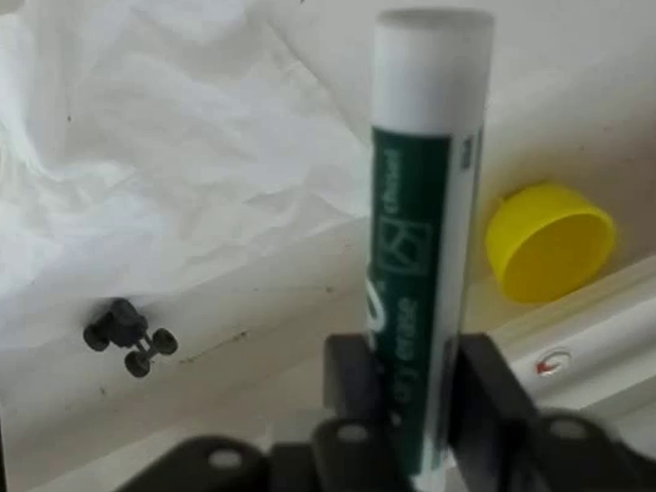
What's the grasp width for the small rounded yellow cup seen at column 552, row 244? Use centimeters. 5.8cm
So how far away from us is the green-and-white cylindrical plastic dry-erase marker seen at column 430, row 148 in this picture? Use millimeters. 136mm
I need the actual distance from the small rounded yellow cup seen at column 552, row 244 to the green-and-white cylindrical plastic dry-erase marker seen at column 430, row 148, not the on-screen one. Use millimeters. 322mm
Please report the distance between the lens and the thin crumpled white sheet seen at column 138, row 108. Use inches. 13.4in
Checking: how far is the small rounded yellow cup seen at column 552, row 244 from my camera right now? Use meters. 0.436m
